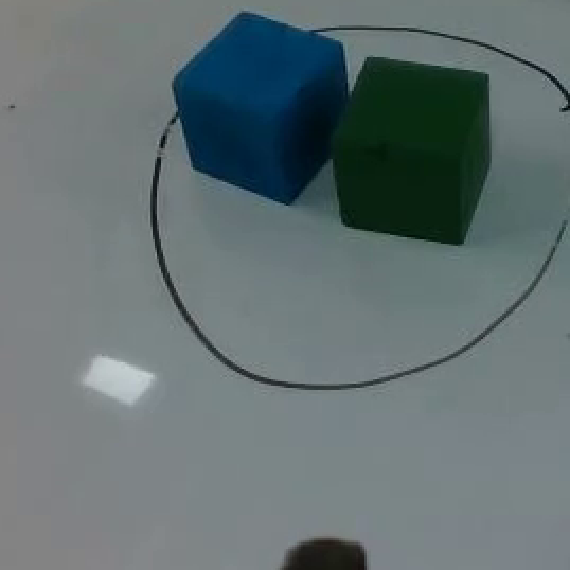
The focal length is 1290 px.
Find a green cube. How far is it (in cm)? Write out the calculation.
Pixel: (414, 149)
Edge pixels: (397, 236), (425, 64)
Span in the image = sqrt((425 - 397)^2 + (236 - 64)^2) = 174 px
True span: about 6.7 cm
Depth = focal length * true span / span in the image = 1290 * 6.7 / 174 = 49.7 cm
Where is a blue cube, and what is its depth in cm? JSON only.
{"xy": [257, 102], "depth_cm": 48.5}
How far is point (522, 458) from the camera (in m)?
0.436
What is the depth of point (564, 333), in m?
0.471
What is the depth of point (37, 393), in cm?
46.5
